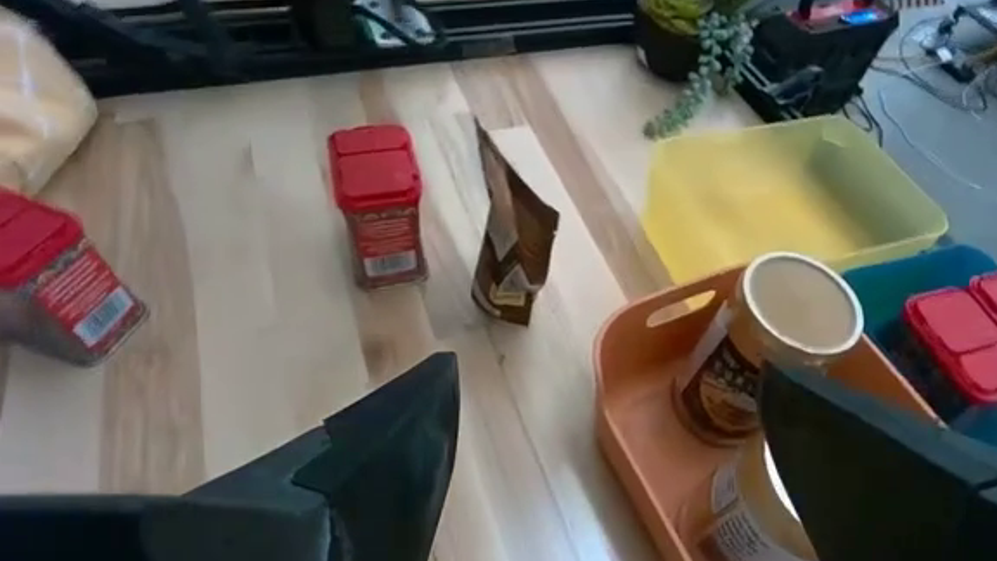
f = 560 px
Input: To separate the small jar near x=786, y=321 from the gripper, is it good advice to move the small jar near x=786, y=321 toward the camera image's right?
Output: Yes.
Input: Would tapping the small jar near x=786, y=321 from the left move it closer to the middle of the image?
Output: No.
